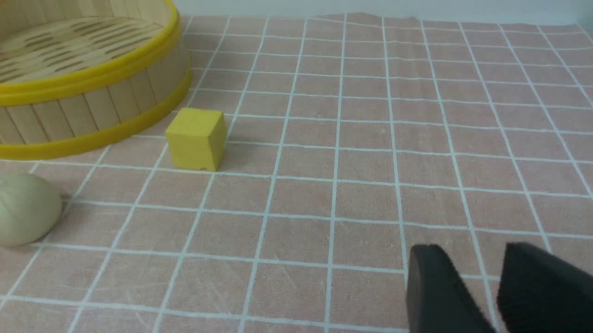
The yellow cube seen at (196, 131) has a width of 4.5 cm.
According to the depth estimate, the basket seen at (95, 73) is 32.6 cm from the camera.
